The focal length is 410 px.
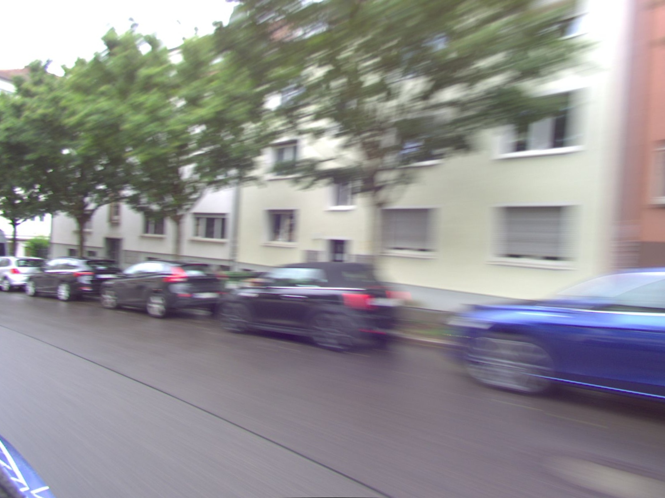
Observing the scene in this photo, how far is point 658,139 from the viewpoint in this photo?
8983mm

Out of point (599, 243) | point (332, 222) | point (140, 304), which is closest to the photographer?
point (599, 243)

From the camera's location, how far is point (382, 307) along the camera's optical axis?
6.87 meters

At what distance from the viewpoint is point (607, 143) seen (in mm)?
9623

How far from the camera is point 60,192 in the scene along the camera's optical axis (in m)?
21.4

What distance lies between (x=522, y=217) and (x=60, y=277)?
47.2ft

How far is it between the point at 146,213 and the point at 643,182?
18205mm

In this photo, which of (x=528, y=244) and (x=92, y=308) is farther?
(x=92, y=308)

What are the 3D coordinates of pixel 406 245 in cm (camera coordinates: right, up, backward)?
(240, 10, -1340)

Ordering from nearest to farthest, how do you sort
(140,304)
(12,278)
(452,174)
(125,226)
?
(140,304)
(452,174)
(12,278)
(125,226)

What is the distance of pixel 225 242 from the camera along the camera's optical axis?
787 inches

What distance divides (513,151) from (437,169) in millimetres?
2174

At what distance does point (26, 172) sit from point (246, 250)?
1168 cm

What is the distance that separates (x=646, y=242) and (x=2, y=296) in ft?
67.1

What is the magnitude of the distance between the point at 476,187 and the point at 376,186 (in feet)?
9.68

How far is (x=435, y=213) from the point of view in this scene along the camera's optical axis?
12.5 meters

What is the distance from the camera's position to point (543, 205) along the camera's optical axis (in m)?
10.6

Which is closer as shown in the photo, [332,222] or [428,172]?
[428,172]

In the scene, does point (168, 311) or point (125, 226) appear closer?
point (168, 311)

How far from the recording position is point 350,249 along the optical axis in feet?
48.1

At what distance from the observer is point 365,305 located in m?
6.54

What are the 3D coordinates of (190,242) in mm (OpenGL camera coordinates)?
(-7197, 341, -21134)

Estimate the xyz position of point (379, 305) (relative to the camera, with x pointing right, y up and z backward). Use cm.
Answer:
(77, -91, -680)
